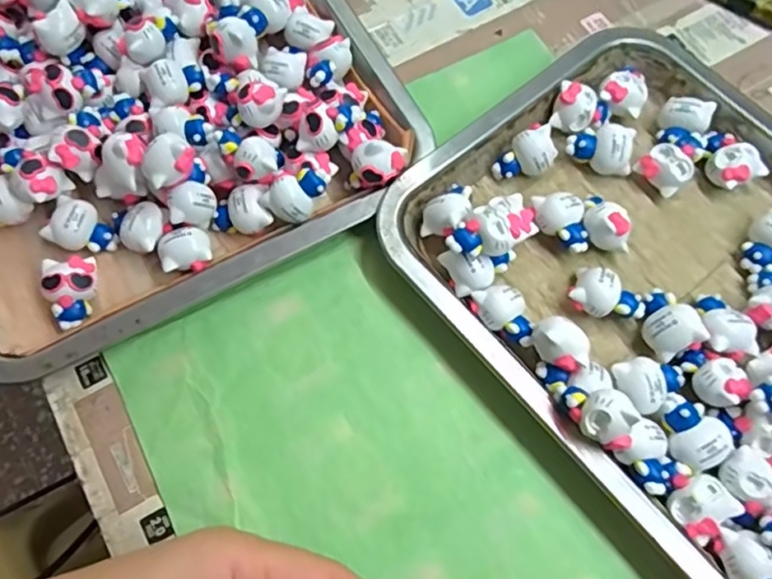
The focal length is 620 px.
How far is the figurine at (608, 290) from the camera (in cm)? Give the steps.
Edges: (572, 285), (644, 315)
Real size: about 3.8 cm
Size in pixels = sqrt((644 - 572)^2 + (315 - 285)^2) = 78 px
Distance = focal length * real size / size in pixels = 620 * 3.8 / 78 = 30.2 cm
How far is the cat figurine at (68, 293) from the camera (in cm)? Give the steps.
Edges: (70, 255), (70, 329)
Real size: about 3.6 cm
Size in pixels = 329 - 255 = 74 px
Distance = focal length * real size / size in pixels = 620 * 3.6 / 74 = 30.2 cm
